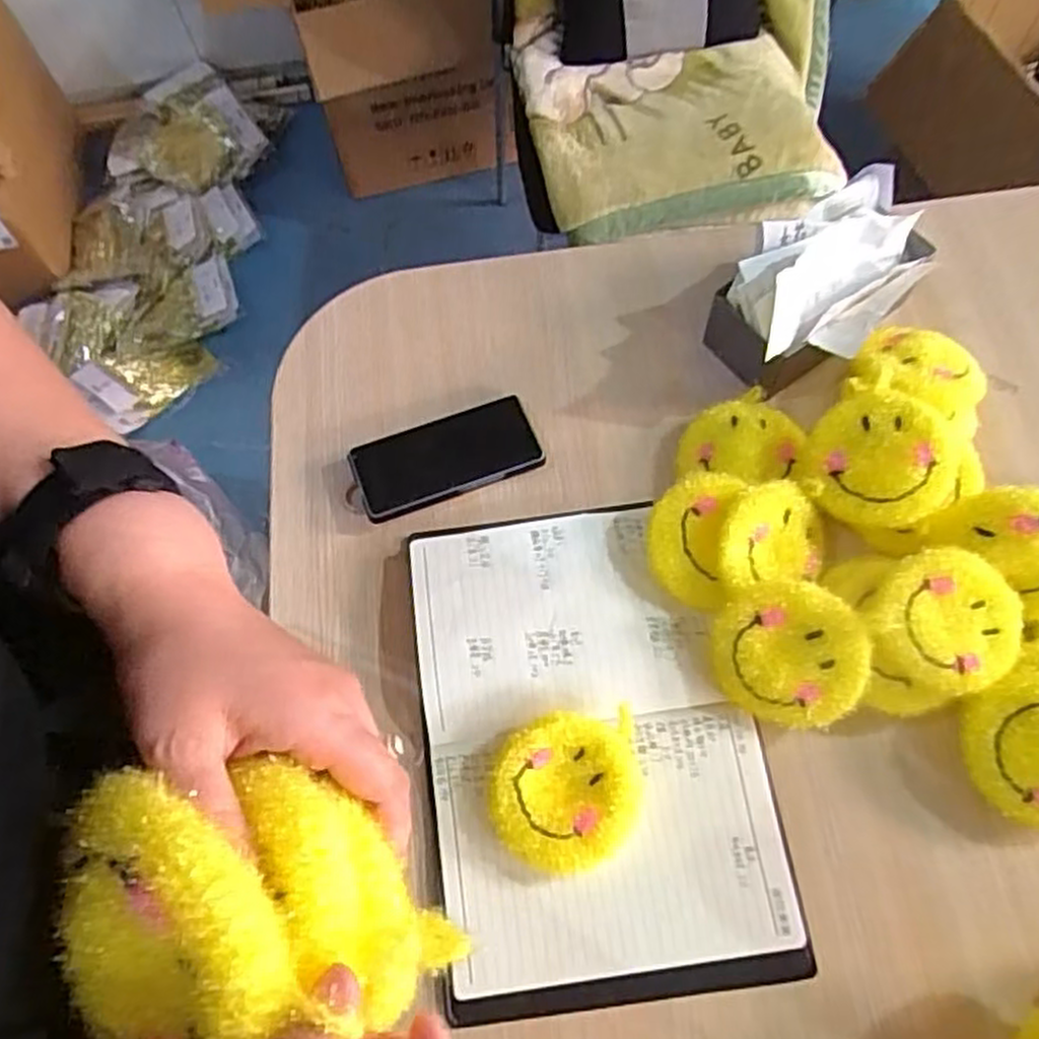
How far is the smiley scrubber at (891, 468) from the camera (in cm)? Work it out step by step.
Opposite edges: (800, 462), (962, 461)
Actual span across the view ≈ 12.8 cm
Span in pixels = √((962 − 800)² + (462 − 461)²) = 162 px
Focal length ≈ 790 px
Depth = focal length × actual span ÷ span in pixels = 790 × 12.8 ÷ 162 = 62.4 cm
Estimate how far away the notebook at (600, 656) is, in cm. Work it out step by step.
Opposite edges: (564, 513), (633, 1002)
Actual span across the view ≈ 37.9 cm
Span in pixels = √((633 − 564)² + (1002 − 513)²) = 494 px
Depth = focal length × actual span ÷ span in pixels = 790 × 37.9 ÷ 494 = 60.6 cm
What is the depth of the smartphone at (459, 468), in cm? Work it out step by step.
Opposite edges: (356, 487), (531, 427)
Actual span across the view ≈ 16.3 cm
Span in pixels = √((531 − 356)² + (487 − 427)²) = 185 px
Depth = focal length × actual span ÷ span in pixels = 790 × 16.3 ÷ 185 = 69.6 cm
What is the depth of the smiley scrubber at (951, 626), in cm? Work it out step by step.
Opposite edges: (860, 610), (1022, 610)
Actual span across the view ≈ 11.9 cm
Span in pixels = 1022 − 860 = 162 px
Depth = focal length × actual span ÷ span in pixels = 790 × 11.9 ÷ 162 = 58.0 cm
